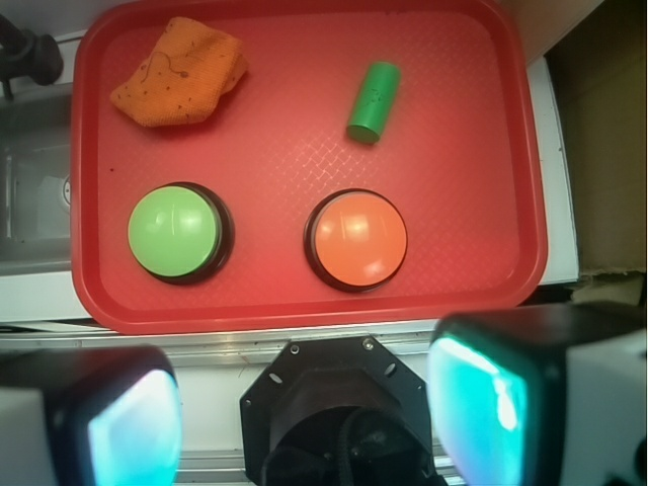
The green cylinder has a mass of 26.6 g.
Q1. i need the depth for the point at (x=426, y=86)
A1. 11.8 inches.

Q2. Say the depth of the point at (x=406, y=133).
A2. 11.7 inches.

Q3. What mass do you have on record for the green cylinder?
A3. 26.6 g

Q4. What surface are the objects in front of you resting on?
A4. A red tray

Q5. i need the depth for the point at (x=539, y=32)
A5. 10.5 inches.

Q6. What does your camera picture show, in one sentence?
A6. It shows a red tray with an orange cloth, a green cylinder and two domed push buttons on it, seen from above with parts of a gripper at the bottom.

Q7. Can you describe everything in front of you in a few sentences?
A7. A red tray holds a crumpled orange cloth, a green cylinder, and two round domed buttons with dark bases, one green and one orange. Part of a grey sink with a dark tap is visible on the left, and something brown like cardboard is on the right. At the bottom of the view are dark gripper parts with a bluish-green glow on either side.

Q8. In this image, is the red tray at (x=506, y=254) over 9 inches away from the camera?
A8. Yes.

